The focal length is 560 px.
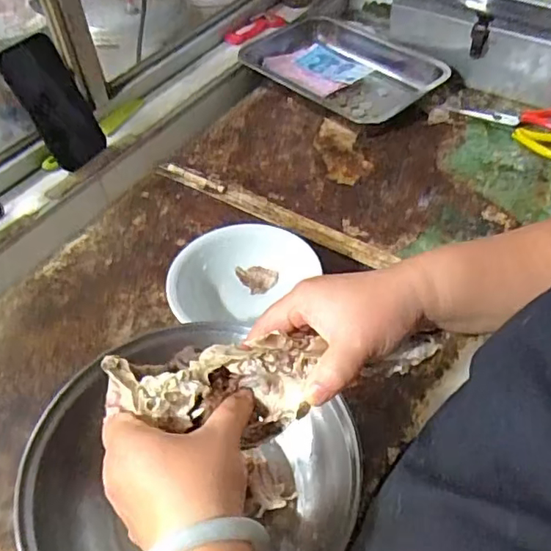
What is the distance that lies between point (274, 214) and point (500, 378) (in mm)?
502

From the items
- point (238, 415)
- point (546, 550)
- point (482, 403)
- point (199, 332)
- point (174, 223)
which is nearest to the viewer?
point (546, 550)

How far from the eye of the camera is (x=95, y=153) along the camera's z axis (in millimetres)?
802

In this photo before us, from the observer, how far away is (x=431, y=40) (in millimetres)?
946

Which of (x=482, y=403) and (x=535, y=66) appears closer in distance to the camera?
(x=482, y=403)

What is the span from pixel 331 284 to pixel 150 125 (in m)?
0.572

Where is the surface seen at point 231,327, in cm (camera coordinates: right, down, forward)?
(-4.2, 5.1, 53.5)

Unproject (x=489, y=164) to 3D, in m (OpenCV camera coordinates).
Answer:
(0.307, -0.157, 0.808)

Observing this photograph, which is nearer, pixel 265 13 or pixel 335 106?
pixel 335 106

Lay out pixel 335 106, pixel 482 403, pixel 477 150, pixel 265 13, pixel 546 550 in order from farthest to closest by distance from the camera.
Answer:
1. pixel 265 13
2. pixel 335 106
3. pixel 477 150
4. pixel 482 403
5. pixel 546 550

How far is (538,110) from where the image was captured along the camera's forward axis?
87.1cm

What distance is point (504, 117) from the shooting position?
87.5cm

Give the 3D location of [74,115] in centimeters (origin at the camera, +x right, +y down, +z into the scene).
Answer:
(-27.4, -21.6, 77.6)

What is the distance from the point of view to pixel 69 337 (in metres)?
0.645

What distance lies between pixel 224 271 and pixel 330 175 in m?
0.245

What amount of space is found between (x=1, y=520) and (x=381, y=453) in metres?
0.361

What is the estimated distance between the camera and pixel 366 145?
0.848 meters

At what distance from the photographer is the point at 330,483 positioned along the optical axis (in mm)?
465

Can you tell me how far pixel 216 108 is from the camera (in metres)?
0.933

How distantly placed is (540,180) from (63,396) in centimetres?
67.6

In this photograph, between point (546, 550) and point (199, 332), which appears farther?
point (199, 332)

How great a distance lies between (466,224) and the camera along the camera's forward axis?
0.729 m

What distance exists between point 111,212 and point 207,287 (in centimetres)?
21.3
